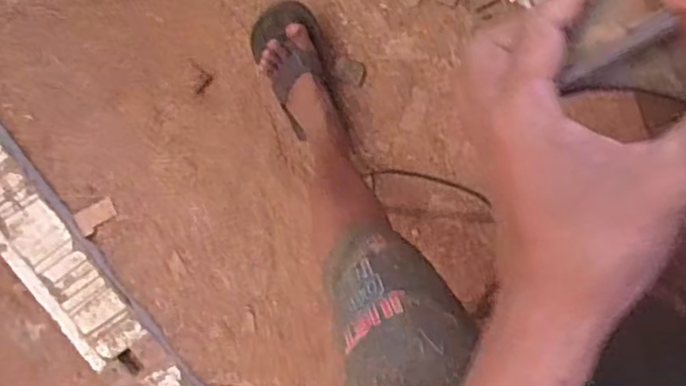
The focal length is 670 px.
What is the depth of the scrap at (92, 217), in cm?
117.1
